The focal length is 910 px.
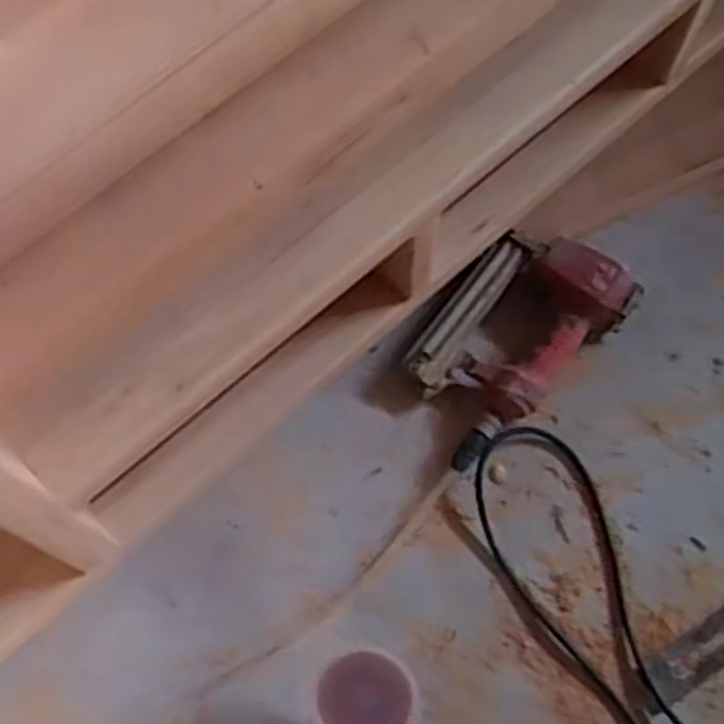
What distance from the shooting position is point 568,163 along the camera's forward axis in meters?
0.944

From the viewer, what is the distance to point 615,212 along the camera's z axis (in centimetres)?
104.5

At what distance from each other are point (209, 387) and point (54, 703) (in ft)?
1.177

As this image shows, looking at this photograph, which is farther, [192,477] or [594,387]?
[594,387]

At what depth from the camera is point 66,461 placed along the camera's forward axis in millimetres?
684

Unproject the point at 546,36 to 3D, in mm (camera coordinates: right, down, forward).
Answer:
(158, -280, 783)

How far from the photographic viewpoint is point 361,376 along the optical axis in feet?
3.060

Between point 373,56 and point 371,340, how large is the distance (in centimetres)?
42.1

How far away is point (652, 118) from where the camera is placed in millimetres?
1040

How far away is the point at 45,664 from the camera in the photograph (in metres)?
0.856

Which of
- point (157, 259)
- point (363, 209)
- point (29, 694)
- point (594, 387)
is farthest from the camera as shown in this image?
point (594, 387)

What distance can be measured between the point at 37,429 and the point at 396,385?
1.223 feet

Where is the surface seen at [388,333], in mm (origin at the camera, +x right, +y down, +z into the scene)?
(27, -29, 929)

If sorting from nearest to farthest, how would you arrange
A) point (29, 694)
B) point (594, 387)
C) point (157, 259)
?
point (157, 259) < point (29, 694) < point (594, 387)

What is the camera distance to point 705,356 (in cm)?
91.0

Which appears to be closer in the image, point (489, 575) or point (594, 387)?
point (489, 575)

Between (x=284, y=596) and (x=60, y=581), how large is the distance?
205mm

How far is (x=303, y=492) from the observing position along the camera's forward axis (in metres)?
0.907

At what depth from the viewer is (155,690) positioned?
848 mm

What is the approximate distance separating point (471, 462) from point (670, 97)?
0.495 metres

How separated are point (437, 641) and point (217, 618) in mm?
210

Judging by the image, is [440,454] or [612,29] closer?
[612,29]

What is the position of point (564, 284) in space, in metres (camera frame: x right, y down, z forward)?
(0.207, -0.079, 0.925)
